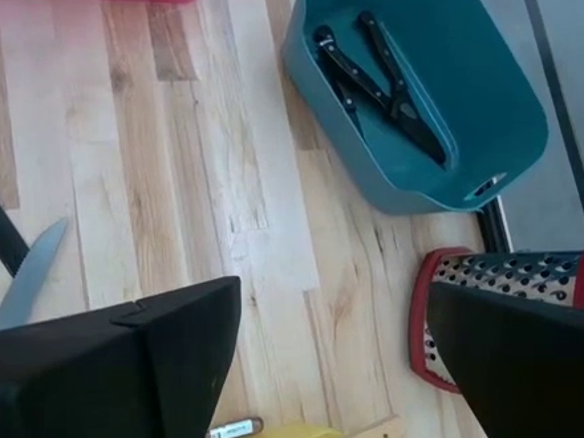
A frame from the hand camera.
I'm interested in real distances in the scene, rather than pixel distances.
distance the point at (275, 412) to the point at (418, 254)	23.4 cm
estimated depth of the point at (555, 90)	198.2 cm
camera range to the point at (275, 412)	41.2 cm
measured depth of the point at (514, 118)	45.6 cm
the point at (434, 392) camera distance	47.0 cm
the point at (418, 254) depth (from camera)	49.6 cm
